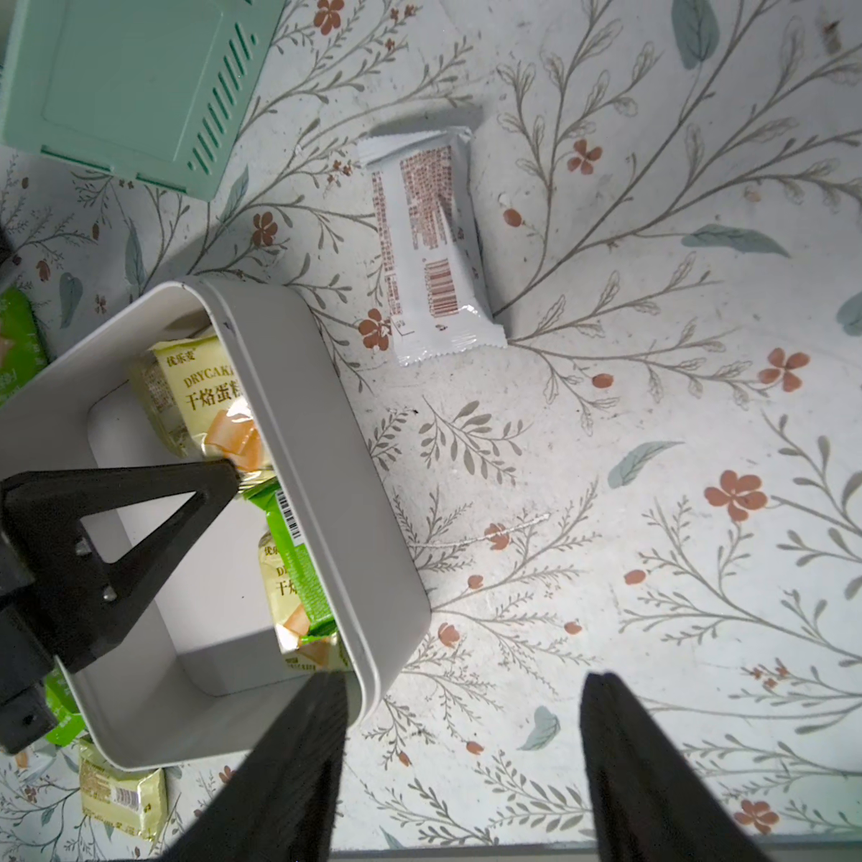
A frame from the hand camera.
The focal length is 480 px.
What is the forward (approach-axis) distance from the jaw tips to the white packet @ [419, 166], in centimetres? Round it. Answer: 15 cm
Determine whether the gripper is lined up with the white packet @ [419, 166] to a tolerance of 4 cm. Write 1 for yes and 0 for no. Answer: 0
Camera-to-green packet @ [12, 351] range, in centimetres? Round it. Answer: 30 cm
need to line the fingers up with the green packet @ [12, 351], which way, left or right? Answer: Left
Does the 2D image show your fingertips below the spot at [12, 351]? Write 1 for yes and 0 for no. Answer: 1
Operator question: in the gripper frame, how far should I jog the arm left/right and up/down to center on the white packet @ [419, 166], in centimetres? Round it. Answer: Left: 2 cm / up: 9 cm
